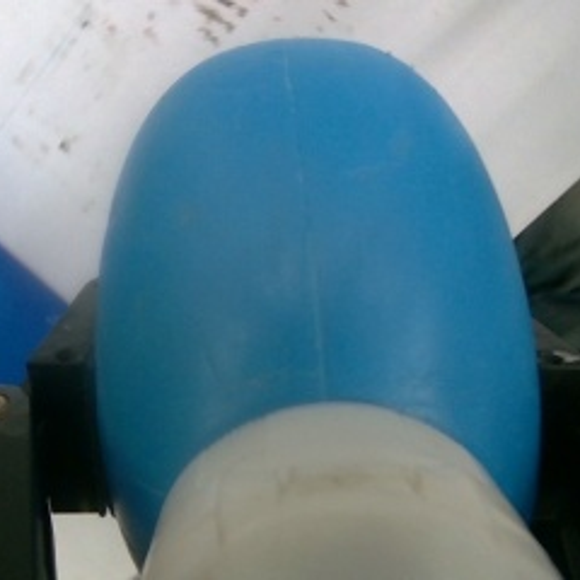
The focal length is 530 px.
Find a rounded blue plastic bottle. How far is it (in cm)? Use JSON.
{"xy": [312, 274], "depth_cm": 6.8}
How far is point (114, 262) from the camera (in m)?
0.080
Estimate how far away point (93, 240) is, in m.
0.361
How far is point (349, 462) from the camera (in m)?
0.054
